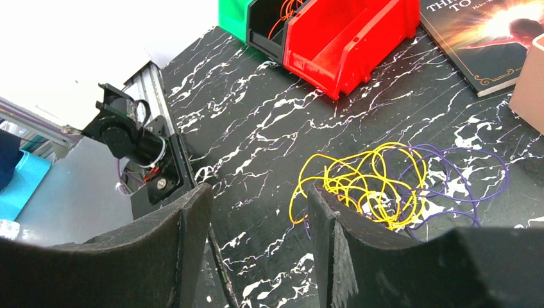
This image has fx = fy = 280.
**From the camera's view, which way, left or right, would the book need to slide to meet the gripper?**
left

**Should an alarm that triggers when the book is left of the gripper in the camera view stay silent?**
yes

